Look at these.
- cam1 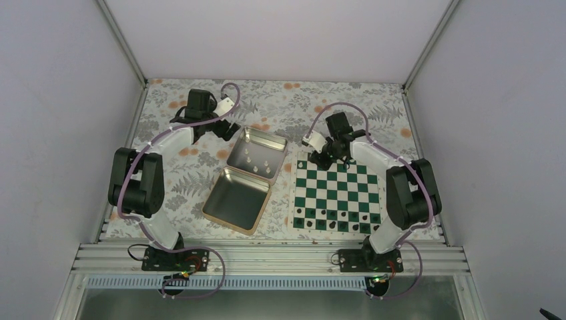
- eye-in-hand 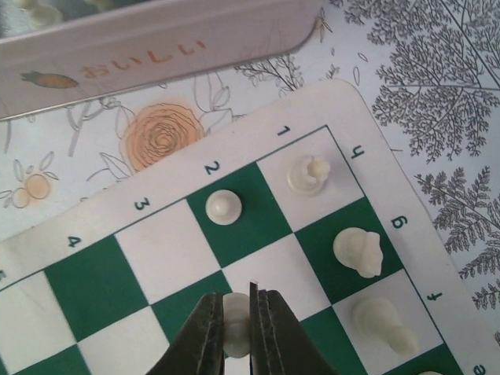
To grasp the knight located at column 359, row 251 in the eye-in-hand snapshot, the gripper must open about 0.017 m.
